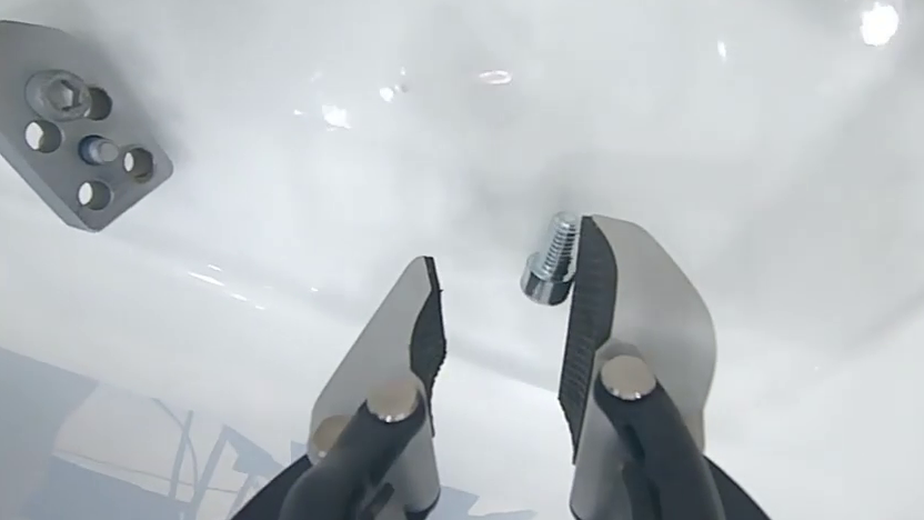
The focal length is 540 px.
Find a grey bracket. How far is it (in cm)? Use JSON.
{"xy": [33, 92], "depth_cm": 10.8}
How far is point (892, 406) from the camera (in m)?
0.171
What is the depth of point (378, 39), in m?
0.109
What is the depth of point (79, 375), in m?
0.226
